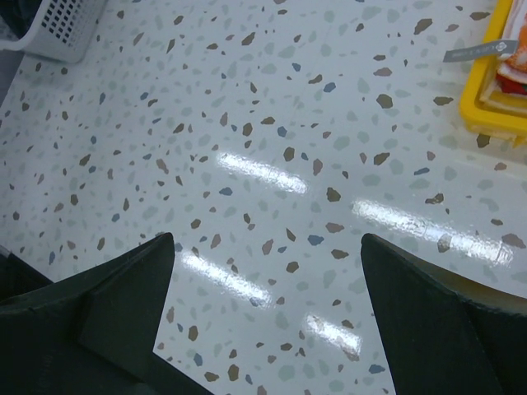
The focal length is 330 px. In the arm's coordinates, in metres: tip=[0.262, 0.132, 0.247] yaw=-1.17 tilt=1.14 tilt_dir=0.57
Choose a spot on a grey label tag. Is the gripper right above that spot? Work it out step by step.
Grey label tag: at (500, 47)
Going straight down, the gripper lands at: (340, 263)
Gap right in the image: about 0.159 m
Gap up in the image: about 0.178 m
Image right, in the arm's axes = (cos(yaw), sin(yaw)) = (cos(-1.17), sin(-1.17)) = (0.390, -0.921)
Image up, in the arm's axes = (-sin(yaw), cos(yaw)) = (0.921, 0.390)
Move = gap right * image right + gap up * image up = 0.159 * (0.390, -0.921) + 0.178 * (0.921, 0.390) = (0.226, -0.077) m
Goal = tip + move = (0.262, 0.132) + (0.226, -0.077) = (0.488, 0.055) m
Length of the move = sqrt(0.226^2 + (-0.077)^2) = 0.239 m
Lined up (within 0.02 m)? 0.239 >= 0.02, so no
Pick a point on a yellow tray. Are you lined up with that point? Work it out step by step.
Yellow tray: at (506, 125)
Going straight down, the gripper lands at: (340, 263)
Gap right in the image: about 0.160 m
Gap up in the image: about 0.114 m
Image right, in the arm's axes = (cos(yaw), sin(yaw)) = (cos(-1.17), sin(-1.17)) = (0.390, -0.921)
Image up, in the arm's axes = (-sin(yaw), cos(yaw)) = (0.921, 0.390)
Move = gap right * image right + gap up * image up = 0.160 * (0.390, -0.921) + 0.114 * (0.921, 0.390) = (0.167, -0.103) m
Goal = tip + move = (0.262, 0.132) + (0.167, -0.103) = (0.429, 0.029) m
Length of the move = sqrt(0.167^2 + (-0.103)^2) = 0.196 m
Lined up (within 0.02 m)? 0.196 >= 0.02, so no
